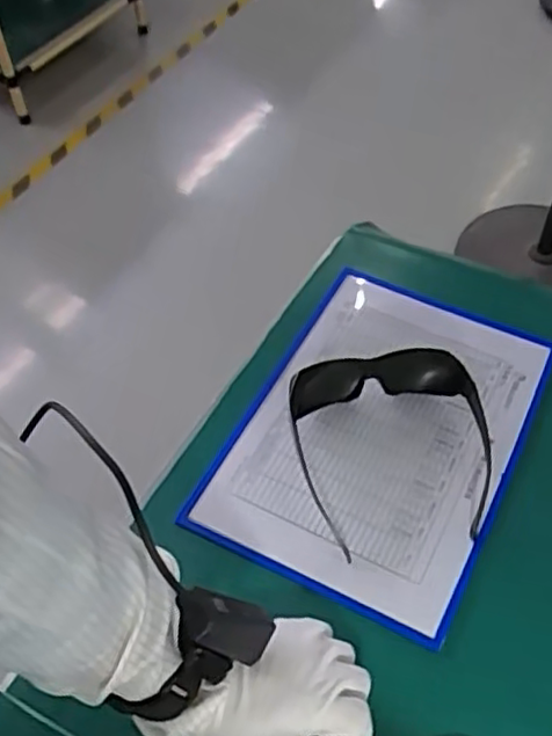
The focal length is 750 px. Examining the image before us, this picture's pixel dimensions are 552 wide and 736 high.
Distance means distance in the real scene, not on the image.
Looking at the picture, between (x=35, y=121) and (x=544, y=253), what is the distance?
1424 millimetres

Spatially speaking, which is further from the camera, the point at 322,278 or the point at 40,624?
the point at 322,278

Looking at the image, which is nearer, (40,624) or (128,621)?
(40,624)

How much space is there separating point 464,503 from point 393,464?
0.213ft

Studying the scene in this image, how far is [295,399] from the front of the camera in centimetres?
62.2

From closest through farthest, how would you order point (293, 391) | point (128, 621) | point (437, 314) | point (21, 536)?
point (21, 536)
point (128, 621)
point (293, 391)
point (437, 314)

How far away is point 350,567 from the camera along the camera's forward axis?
56.7 cm

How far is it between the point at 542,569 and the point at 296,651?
0.257 m

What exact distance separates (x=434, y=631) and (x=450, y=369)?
212 millimetres

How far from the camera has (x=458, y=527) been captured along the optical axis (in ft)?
1.913

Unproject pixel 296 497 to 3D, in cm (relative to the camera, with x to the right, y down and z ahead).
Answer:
(1.7, 10.4, 60.3)

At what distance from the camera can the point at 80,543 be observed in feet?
1.197

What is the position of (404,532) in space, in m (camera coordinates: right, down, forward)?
(0.100, 0.128, 0.581)

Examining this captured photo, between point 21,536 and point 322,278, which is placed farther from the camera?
point 322,278

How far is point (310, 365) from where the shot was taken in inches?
24.28

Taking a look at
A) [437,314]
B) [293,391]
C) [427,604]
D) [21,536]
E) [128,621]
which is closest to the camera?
[21,536]

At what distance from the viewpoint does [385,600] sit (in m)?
0.551

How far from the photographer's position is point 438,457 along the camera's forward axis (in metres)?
0.620

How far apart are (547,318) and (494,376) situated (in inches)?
4.47

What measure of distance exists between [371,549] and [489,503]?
10.5cm

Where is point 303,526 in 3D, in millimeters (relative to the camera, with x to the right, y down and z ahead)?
(22, 124, 589)

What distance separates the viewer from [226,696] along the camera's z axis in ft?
1.523

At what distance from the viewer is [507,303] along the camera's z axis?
0.731 meters
